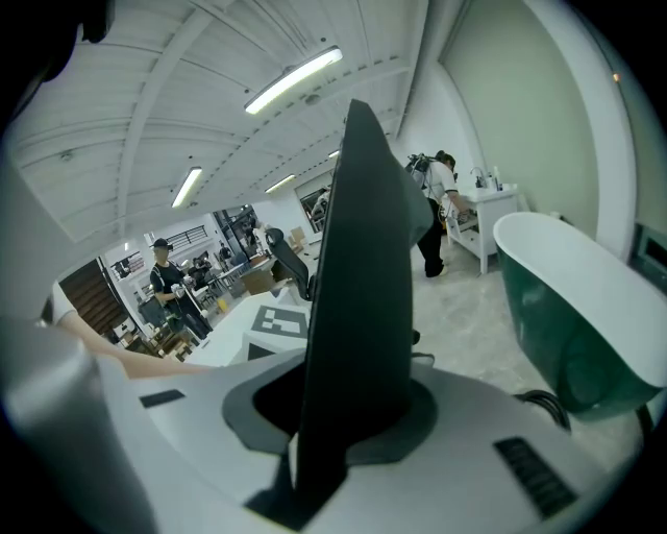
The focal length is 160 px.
The scene depth at the spot at (446,280) is 1.46 meters.
The scene depth at the spot at (398,211) is 0.07 meters.
The scene depth at the spot at (199,263) is 3.97 meters.
The scene depth at the spot at (225,291) is 4.25 meters.
The scene depth at the spot at (298,170) is 4.02 meters.
The scene depth at the spot at (420,312) is 1.27 meters.
In the real scene, the spot at (199,263) and the spot at (446,280) are separated by 5.90 meters, point to point.
